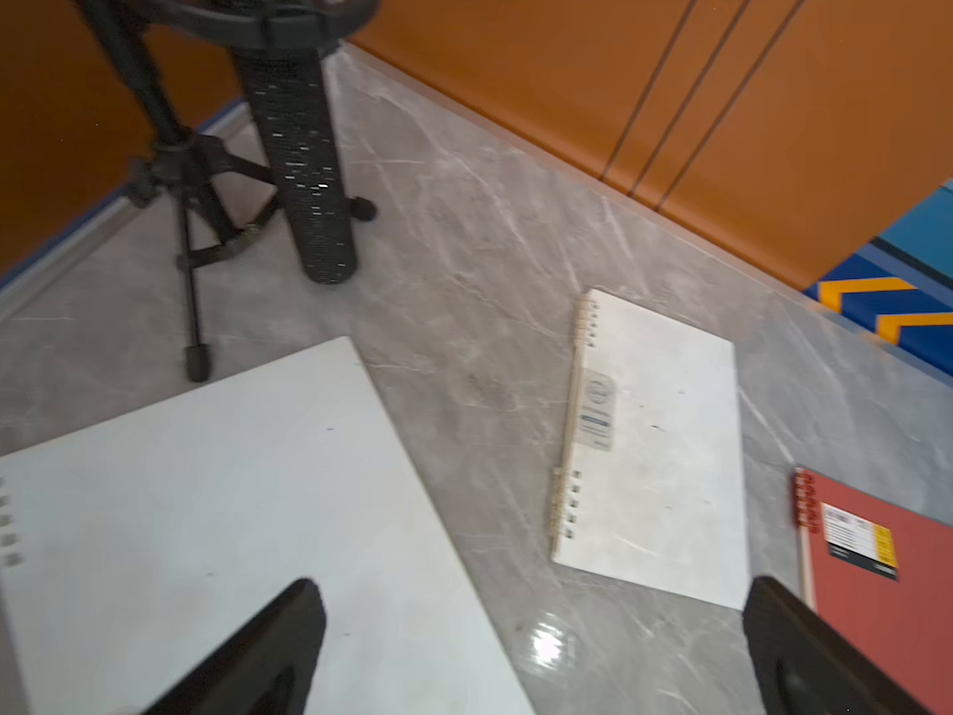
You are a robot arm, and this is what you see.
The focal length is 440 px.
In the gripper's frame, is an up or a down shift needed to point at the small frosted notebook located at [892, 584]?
Down.
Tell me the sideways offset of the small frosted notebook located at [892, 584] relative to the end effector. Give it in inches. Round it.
Right by 12 inches.
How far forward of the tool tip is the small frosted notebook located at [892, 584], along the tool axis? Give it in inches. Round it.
~7 inches.
